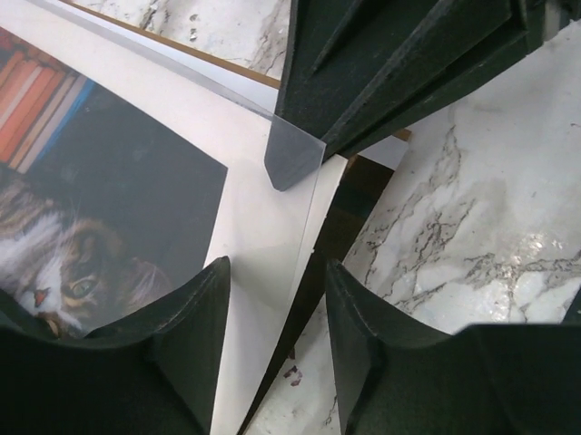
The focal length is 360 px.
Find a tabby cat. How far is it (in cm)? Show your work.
Pixel: (67, 267)
Edges: (21, 304), (92, 219)
Apparent size = √((92 - 21)² + (304 - 219)²) = 111 px
Real size ≈ 6.5 cm
Depth = focal length · real size / apparent size = 360 · 6.5 / 111 = 21.1 cm
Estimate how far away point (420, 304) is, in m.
0.166
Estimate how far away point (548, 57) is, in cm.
18.3
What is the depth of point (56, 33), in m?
0.270
